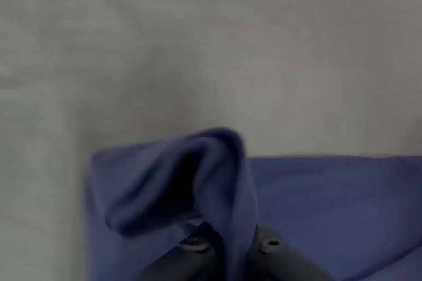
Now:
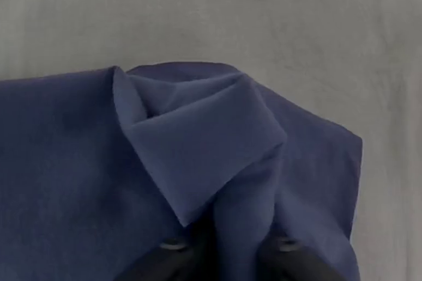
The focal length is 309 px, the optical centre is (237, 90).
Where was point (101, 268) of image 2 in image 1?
[372, 241]
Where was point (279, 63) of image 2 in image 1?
[418, 141]
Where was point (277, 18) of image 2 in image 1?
[415, 116]
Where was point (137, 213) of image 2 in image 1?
[386, 212]
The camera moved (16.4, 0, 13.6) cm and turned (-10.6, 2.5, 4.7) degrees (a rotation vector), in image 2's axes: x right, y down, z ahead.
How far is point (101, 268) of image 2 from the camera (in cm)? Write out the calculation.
In image 1: (372, 241)
Lens distortion: too large to triangulate
Depth by eye ≈ 10.5 cm
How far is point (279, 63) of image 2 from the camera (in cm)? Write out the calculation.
In image 1: (418, 141)
Lens distortion: too large to triangulate
Depth by eye ≈ 17.7 cm
